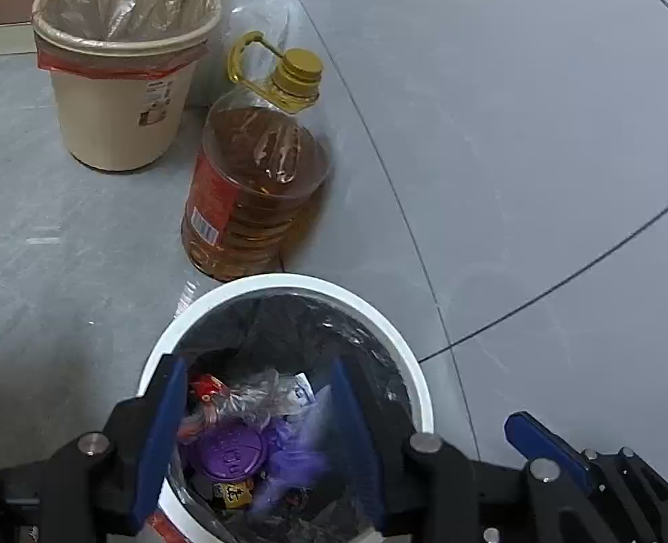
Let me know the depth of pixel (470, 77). 30.4 centimetres
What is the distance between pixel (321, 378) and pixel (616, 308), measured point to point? 31.4 centimetres
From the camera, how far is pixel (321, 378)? 44.9 centimetres
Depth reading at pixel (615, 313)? 21.6 centimetres
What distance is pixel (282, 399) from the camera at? 44.0 centimetres
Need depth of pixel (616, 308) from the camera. 21.6 centimetres
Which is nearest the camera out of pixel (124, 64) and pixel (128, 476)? pixel (128, 476)
